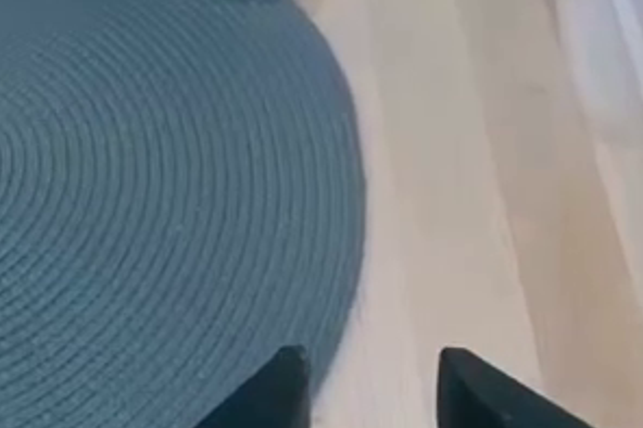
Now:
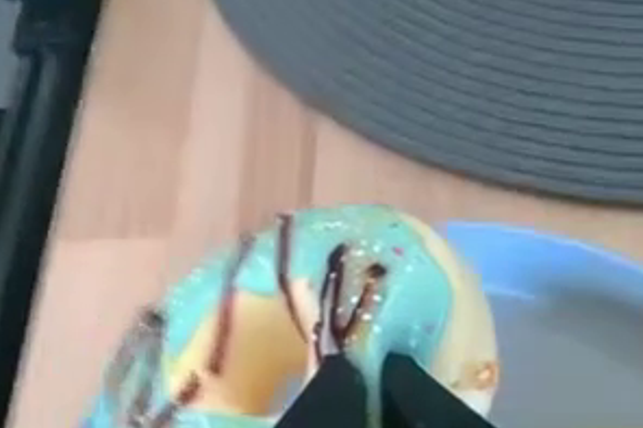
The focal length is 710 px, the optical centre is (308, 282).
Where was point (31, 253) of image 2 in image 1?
out of view
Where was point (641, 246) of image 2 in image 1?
out of view
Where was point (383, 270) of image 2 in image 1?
moved
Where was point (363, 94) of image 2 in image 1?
out of view
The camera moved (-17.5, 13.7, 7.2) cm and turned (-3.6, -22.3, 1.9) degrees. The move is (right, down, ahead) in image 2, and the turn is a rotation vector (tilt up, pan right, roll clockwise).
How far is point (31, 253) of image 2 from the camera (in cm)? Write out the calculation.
Same point in image 1: out of view, so can't triangulate
Depth by eye ≈ 23.9 cm
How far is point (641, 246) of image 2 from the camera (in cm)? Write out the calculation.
Same point in image 1: out of view, so can't triangulate
Depth by eye ≈ 18.2 cm
